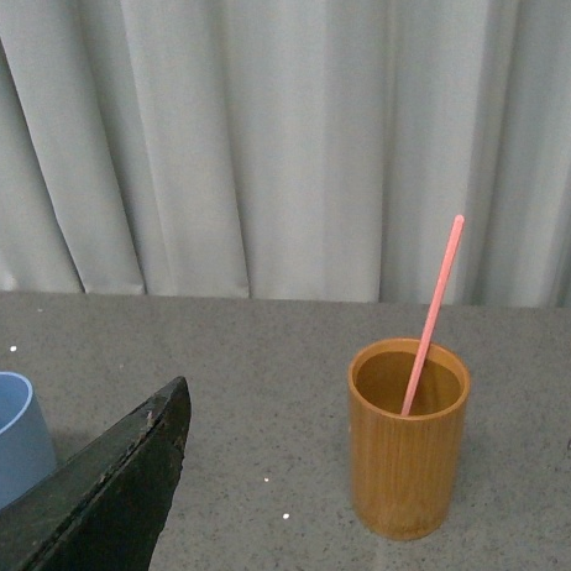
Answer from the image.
If this photo were printed on thin paper and viewed from the back against a light, which side would the blue cup at (x=0, y=450) be on, right or left?
Right.
Turn this photo upside down. Is the gripper then to the left or right of the thin pink chopstick at (x=456, y=231)?
Right.
Someone behind the camera is looking at the blue cup at (x=0, y=450). Which way should they turn their head to see the thin pink chopstick at (x=456, y=231), left or right?
Right.
Sorting the thin pink chopstick at (x=456, y=231) and the blue cup at (x=0, y=450) by pixel row counted from the top, largest first, which ends up first in the list: the blue cup at (x=0, y=450) or the thin pink chopstick at (x=456, y=231)?
The blue cup.
